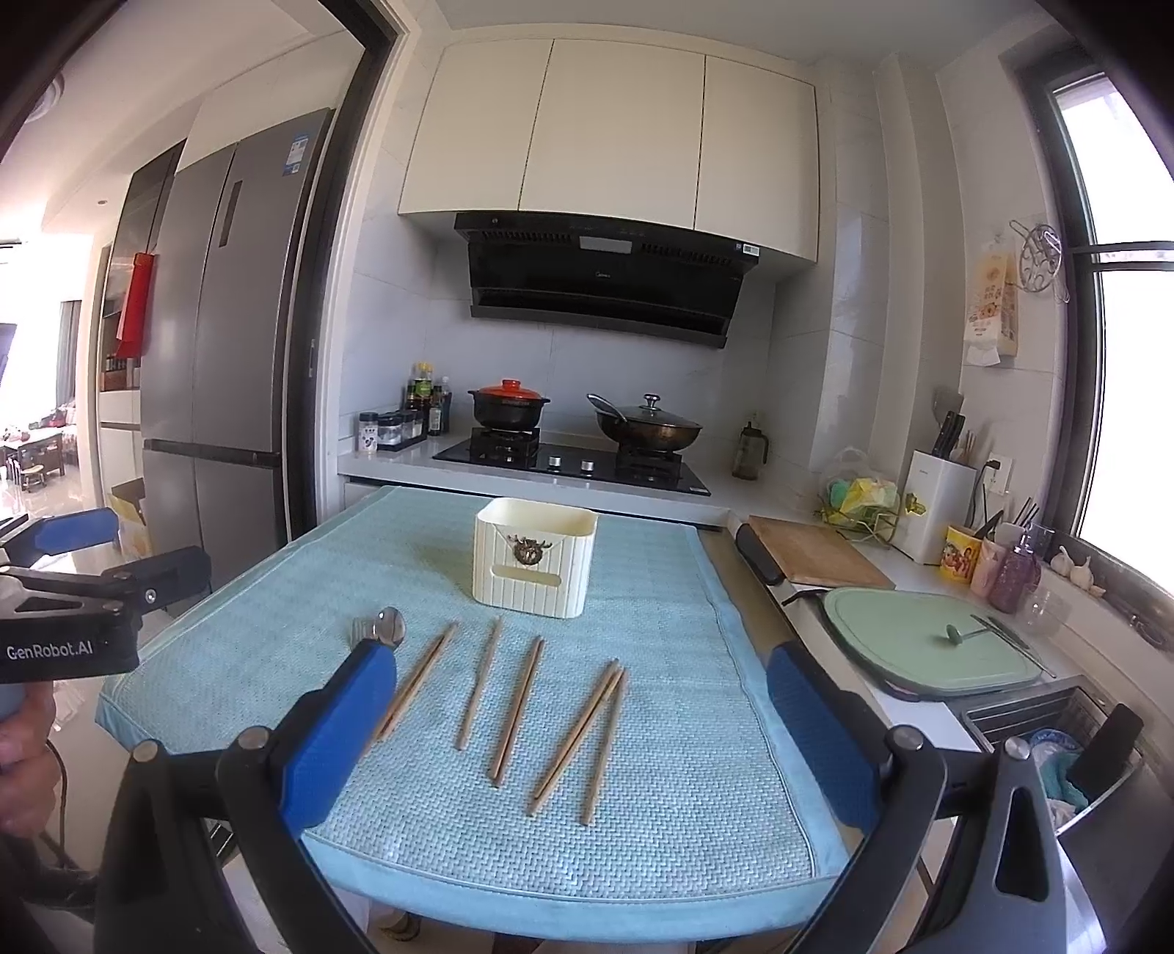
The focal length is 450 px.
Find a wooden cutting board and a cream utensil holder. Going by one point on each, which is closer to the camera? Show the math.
Wooden cutting board: pixel (808, 555), depth ≈ 73.2 cm
Cream utensil holder: pixel (532, 551), depth ≈ 58.3 cm
Compare the depths: 58.3 < 73.2
Answer: cream utensil holder
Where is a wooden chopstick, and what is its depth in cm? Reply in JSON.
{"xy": [499, 624], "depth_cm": 56.1}
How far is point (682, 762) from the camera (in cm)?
37.3
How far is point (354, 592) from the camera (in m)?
0.583
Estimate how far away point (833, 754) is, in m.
0.072
